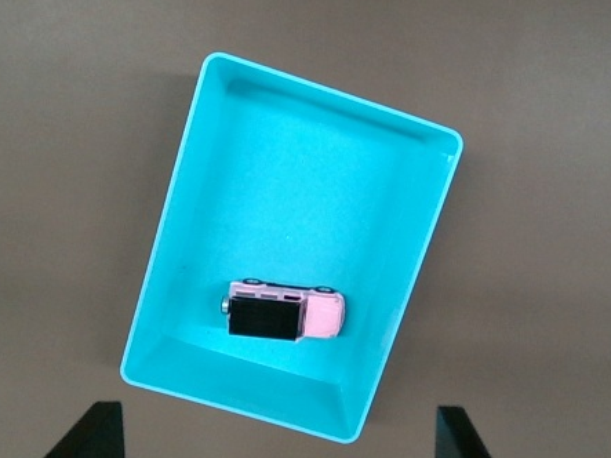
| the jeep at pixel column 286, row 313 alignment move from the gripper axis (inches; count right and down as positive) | [-1, 3] |
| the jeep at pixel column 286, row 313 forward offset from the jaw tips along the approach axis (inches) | 15 |
